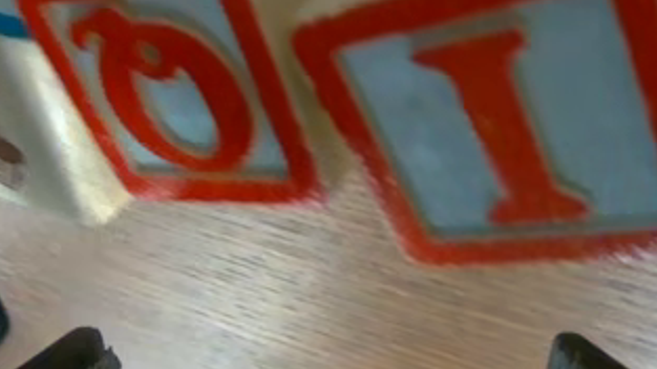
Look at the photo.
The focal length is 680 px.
Which is further into the scene, point (26, 160) or point (383, 191)? point (26, 160)
How distant is point (315, 223) from point (114, 258)? Report lengths in mm. Digits only. 62
Point (114, 258) vs point (87, 147): how much deeper into the scene is the first? Report lengths in mm. Digits only. 74
Give me the range from the camera to point (133, 166). Report lengths in mm. Digits only. 80
What's the camera's distance to point (431, 204)? Report lengths in mm. Digits only. 65
